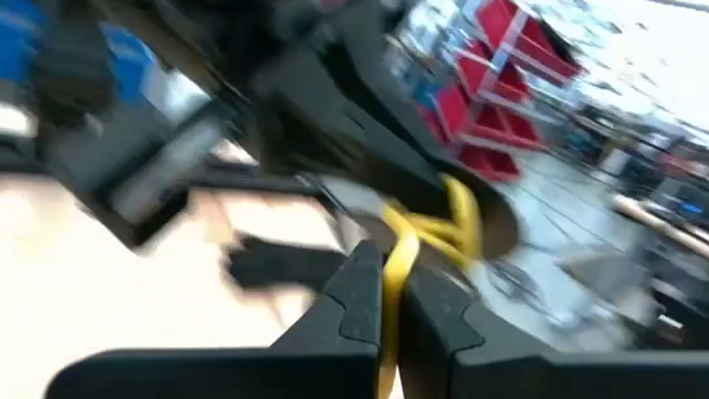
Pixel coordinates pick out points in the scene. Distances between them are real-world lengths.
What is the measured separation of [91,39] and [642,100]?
4.558 meters

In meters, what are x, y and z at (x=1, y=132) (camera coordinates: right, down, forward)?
(-0.397, -0.075, 0.457)

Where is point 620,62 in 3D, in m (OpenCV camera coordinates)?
(2.449, -1.262, 3.857)

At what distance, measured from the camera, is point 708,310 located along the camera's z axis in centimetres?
191.3

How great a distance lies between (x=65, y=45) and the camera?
39.5 cm

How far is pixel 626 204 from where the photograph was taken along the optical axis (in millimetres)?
2051

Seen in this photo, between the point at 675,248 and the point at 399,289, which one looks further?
the point at 675,248

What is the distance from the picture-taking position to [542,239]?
3591 millimetres

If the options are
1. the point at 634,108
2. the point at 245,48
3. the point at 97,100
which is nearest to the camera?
the point at 245,48

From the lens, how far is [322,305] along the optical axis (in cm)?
7.1

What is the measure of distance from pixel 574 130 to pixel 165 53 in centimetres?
466.7

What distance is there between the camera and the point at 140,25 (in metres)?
0.170

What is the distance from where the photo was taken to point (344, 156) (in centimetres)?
16.3

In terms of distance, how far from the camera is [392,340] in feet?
0.292

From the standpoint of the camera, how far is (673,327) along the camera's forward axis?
6.531ft

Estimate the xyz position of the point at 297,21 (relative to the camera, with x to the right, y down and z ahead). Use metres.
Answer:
(-0.022, -0.070, 0.162)

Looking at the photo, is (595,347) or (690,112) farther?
(690,112)

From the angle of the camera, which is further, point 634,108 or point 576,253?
point 634,108

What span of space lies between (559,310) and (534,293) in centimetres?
15.8

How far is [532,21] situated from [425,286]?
10.707 feet

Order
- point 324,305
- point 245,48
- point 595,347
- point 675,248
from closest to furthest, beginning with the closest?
point 324,305 → point 245,48 → point 675,248 → point 595,347

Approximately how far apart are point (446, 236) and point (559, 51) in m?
3.494

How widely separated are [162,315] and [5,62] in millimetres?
1732
